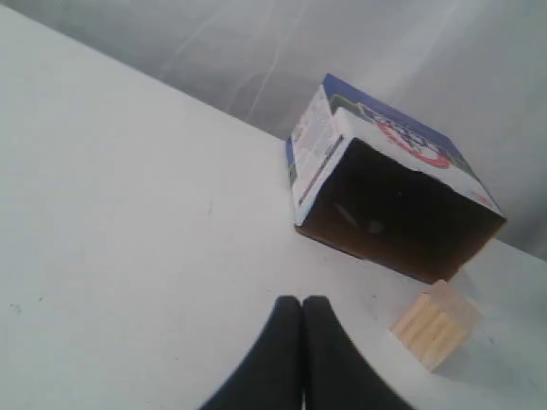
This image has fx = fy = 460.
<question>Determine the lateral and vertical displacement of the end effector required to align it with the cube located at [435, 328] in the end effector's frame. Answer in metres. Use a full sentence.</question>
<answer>In the gripper frame, pointing the fingers straight at the cube located at [435, 328] calls for a shift of 0.141 metres to the right and 0.209 metres down.</answer>
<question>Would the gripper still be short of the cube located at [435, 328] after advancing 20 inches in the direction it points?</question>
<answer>No.</answer>
